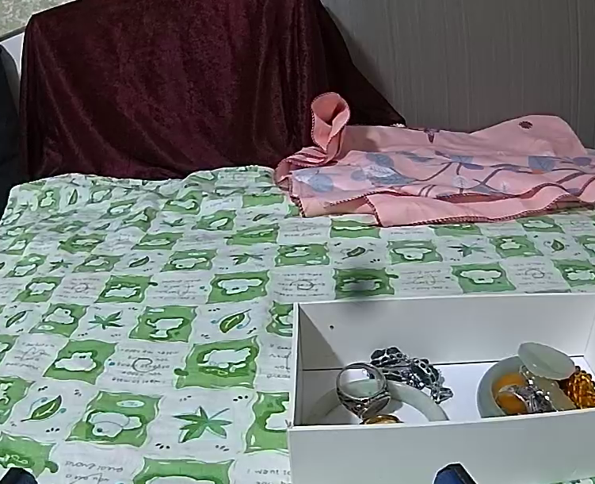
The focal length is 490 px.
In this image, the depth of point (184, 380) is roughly 0.264 m.
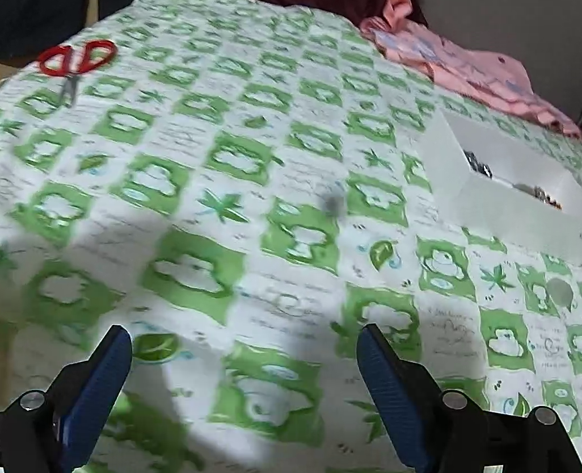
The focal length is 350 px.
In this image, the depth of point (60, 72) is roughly 0.260 m.
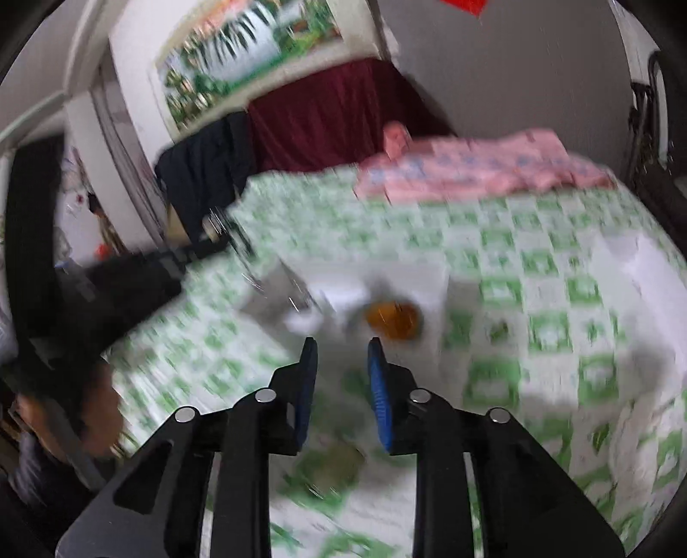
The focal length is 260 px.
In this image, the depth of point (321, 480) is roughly 0.138 m.
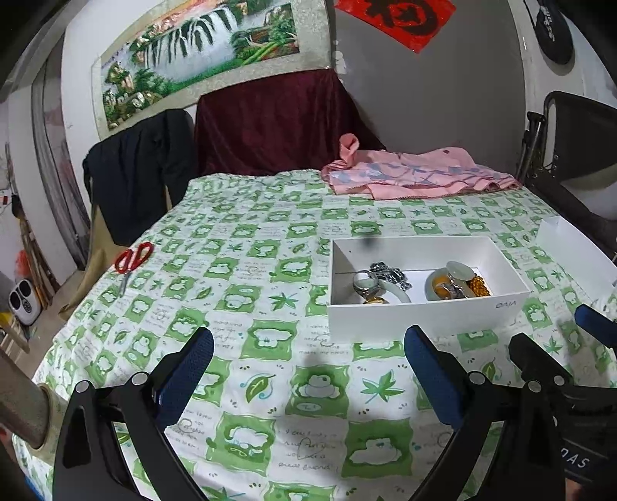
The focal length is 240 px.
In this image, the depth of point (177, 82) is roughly 0.603 m.
